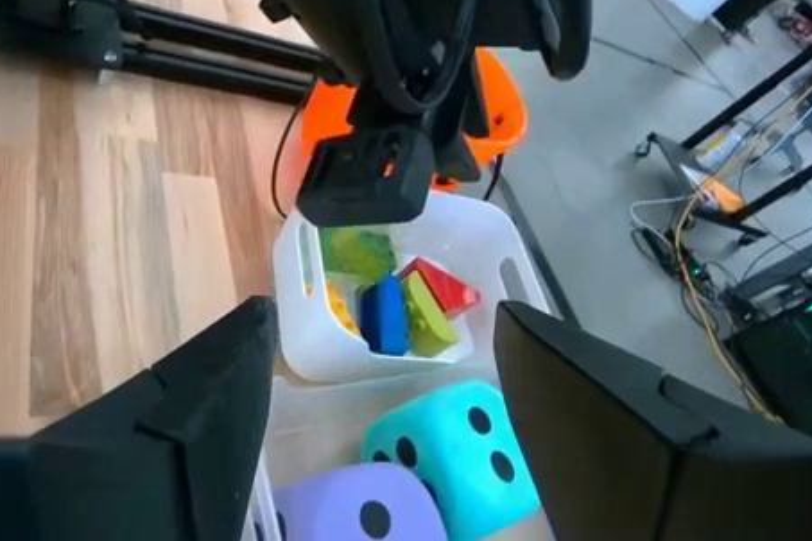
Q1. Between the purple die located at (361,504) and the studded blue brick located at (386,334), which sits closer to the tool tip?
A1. That's the purple die.

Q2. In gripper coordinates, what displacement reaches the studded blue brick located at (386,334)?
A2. It's 2.7 cm right, 16.8 cm down and 27.1 cm forward.

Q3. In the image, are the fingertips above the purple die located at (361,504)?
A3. Yes.

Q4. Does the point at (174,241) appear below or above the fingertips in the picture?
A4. The point at (174,241) appears above the fingertips in the picture.

